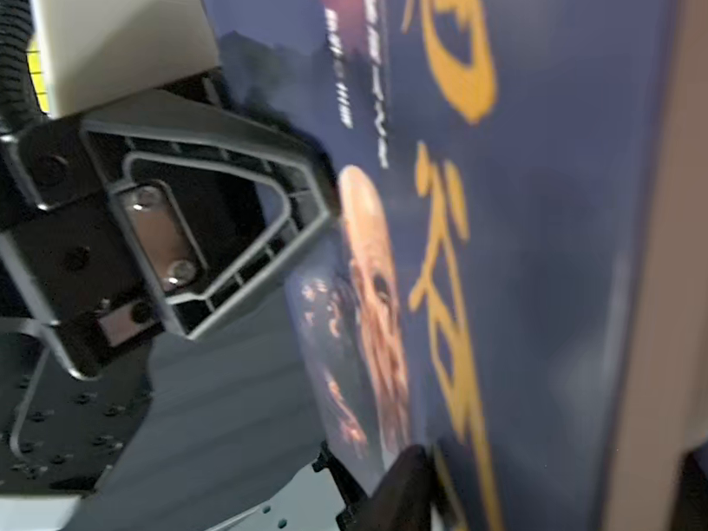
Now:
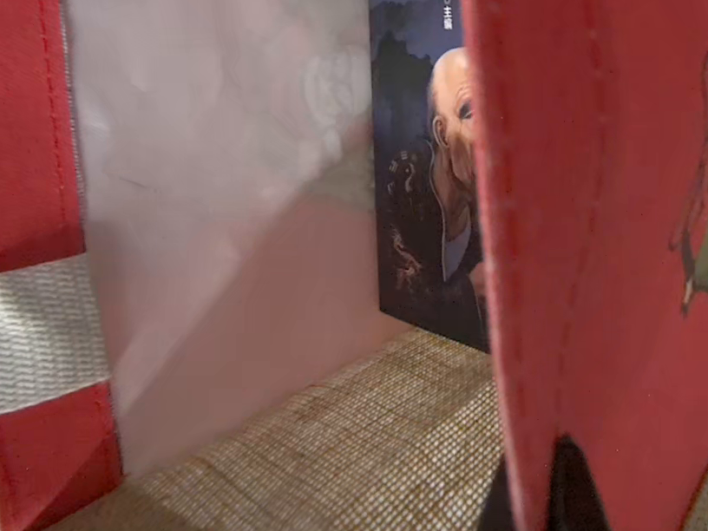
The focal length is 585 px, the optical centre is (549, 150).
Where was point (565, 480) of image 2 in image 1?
on the gripper
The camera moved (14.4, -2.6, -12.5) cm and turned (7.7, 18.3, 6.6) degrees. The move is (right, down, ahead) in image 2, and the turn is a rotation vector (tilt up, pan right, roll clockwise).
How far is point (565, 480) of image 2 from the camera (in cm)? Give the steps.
In image 1: it moves with the camera, so can't triangulate
Depth by eye: about 8.3 cm
